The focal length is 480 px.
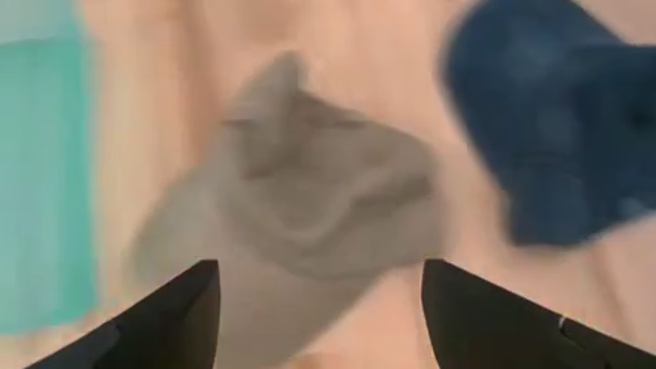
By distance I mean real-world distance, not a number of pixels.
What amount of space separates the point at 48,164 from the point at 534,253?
1.161ft

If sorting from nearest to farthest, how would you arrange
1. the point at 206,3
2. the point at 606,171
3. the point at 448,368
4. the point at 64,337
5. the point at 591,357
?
the point at 591,357 < the point at 448,368 < the point at 64,337 < the point at 606,171 < the point at 206,3

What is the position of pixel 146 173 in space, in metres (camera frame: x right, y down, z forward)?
(-0.133, -0.008, 0.342)

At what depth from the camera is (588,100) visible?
324 millimetres

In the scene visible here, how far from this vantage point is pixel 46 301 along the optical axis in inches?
12.05

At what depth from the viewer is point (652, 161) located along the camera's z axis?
34.7 cm

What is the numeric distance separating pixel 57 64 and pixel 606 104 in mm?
396

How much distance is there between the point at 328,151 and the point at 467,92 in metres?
0.121

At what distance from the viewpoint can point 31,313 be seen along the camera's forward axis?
0.993ft

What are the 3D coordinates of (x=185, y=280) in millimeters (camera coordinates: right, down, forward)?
(-28, 19, 92)

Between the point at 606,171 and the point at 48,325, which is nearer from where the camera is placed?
the point at 48,325

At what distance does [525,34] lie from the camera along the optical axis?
1.155ft

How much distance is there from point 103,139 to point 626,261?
0.383 metres

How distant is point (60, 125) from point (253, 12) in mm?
177

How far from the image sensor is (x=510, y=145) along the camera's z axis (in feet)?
1.128

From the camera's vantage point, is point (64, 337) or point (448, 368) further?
point (64, 337)

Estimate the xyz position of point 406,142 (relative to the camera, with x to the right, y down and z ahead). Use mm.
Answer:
(56, -31, 362)

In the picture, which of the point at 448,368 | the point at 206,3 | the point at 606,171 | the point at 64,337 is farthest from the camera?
the point at 206,3

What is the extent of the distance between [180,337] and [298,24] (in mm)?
353

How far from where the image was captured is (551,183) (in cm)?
30.4

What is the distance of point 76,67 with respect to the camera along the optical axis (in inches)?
14.19

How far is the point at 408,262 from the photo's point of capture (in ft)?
1.093
